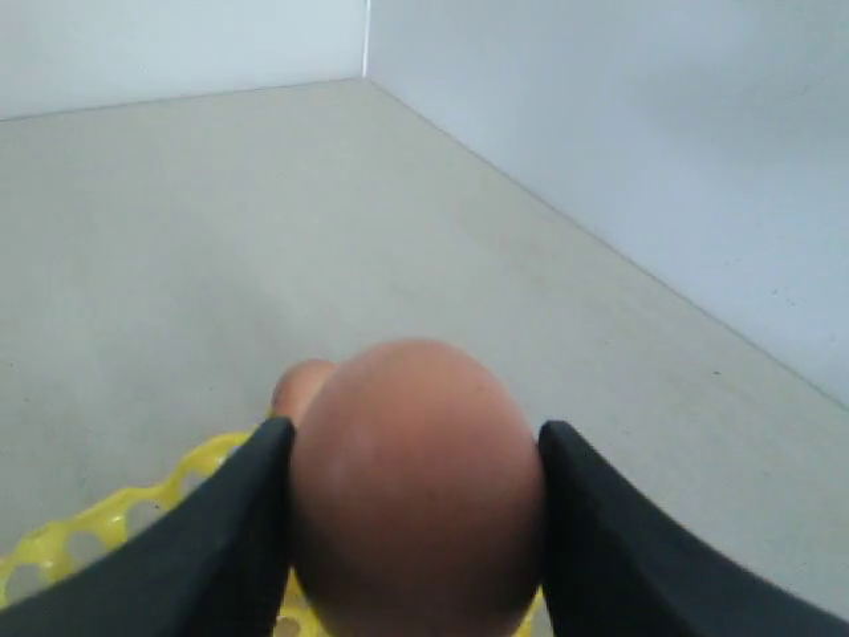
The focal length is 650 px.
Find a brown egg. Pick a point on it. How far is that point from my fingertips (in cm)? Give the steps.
Where the fingertips would meet: pixel (419, 463), depth ≈ 12.0 cm
Brown egg: pixel (419, 491), depth ≈ 8.5 cm
Forward = object depth − fingertip depth = 8.5 − 12.0 = -3.5 cm
Right of the fingertips ≈ 0.0 cm
Down from the fingertips ≈ -0.6 cm
Distance = √(forward² + right² + down²) = √((-3.5)² + 0.0² + (-0.6)²) = 3.6 cm
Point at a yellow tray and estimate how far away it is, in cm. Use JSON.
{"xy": [89, 527], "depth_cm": 26.4}
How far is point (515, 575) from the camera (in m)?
0.090
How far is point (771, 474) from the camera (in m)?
0.377
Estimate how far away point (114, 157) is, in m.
0.582
